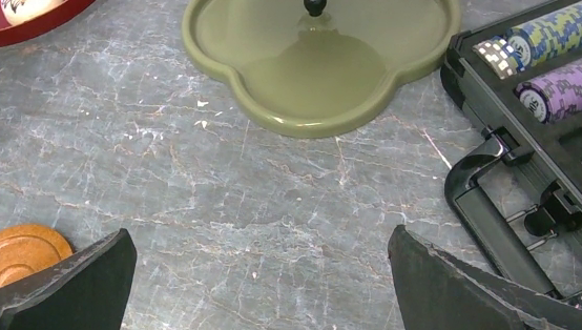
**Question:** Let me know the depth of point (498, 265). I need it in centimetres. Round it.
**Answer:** 33

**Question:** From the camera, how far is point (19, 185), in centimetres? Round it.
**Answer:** 41

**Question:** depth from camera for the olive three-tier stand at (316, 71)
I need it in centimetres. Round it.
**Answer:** 45

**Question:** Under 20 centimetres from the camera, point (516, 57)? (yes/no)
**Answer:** No.

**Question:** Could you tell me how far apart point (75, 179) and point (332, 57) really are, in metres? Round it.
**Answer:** 0.27

